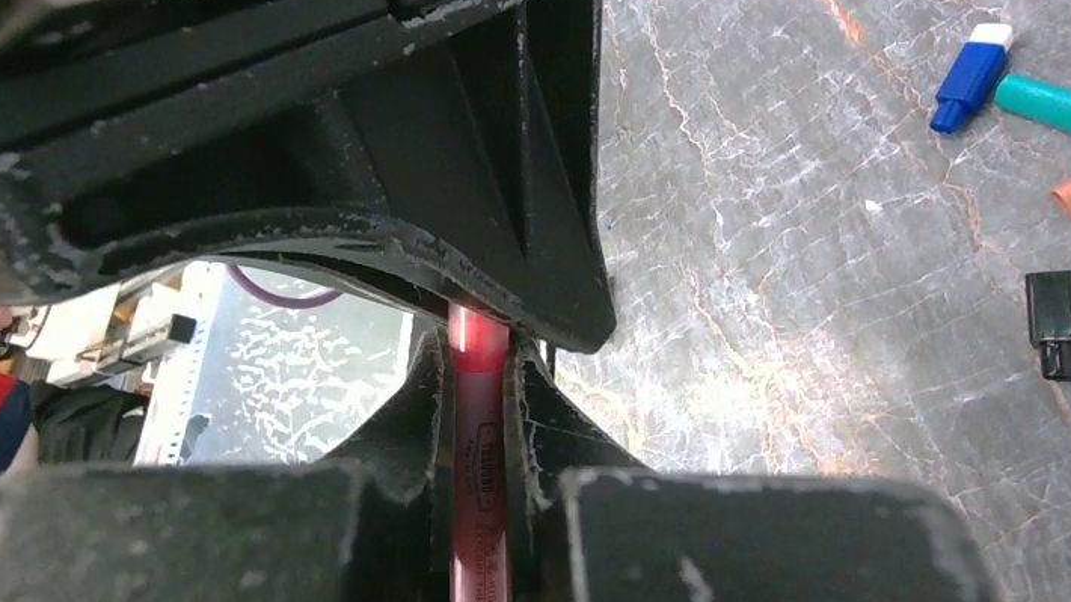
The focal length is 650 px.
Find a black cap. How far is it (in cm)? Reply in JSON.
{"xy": [1056, 305], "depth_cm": 20.0}
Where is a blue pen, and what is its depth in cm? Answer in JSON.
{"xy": [981, 61], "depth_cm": 23.7}
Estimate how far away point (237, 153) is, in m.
0.07
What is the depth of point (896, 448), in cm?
22.7
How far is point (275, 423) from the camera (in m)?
0.53
